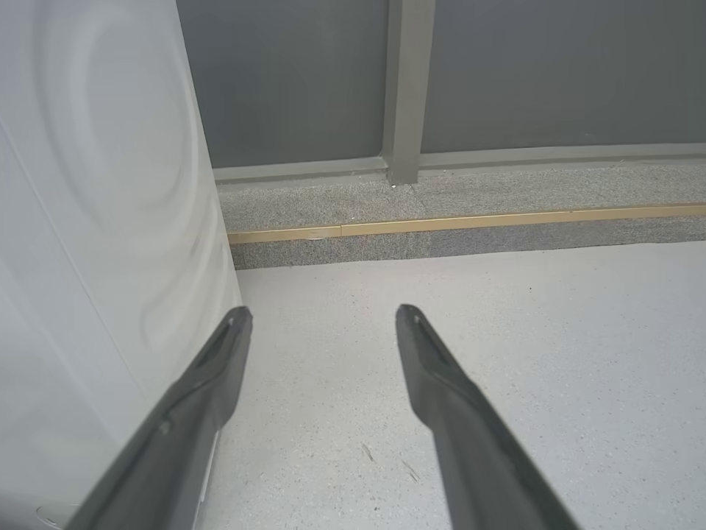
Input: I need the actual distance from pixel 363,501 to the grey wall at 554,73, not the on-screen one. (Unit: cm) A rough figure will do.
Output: A string stretched from pixel 363,501 to the grey wall at 554,73 would measure 126 cm.
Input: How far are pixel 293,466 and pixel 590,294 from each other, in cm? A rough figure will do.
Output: Pixel 293,466 and pixel 590,294 sit about 78 cm from each other.
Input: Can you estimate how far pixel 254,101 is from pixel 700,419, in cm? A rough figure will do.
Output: A straight line from pixel 700,419 to pixel 254,101 would be 124 cm long.
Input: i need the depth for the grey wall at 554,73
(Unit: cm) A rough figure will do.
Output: The camera is separated from the grey wall at 554,73 by 115 cm.
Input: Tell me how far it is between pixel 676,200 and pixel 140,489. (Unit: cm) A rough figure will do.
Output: A straight line from pixel 676,200 to pixel 140,489 would be 138 cm long.
